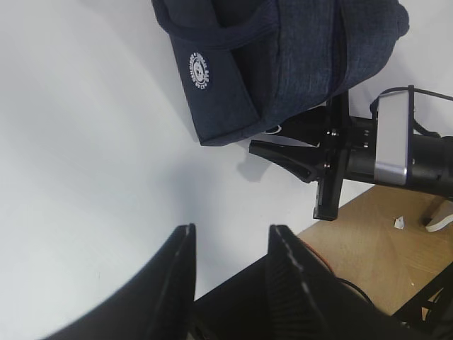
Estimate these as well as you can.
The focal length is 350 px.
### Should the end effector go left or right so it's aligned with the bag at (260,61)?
right

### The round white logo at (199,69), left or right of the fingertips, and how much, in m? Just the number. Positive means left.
0.030

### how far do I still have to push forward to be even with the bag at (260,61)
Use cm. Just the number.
15.6

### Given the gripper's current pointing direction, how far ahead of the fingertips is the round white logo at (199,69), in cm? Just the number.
23.7

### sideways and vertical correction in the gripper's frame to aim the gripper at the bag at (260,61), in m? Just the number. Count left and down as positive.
-0.020, -0.051

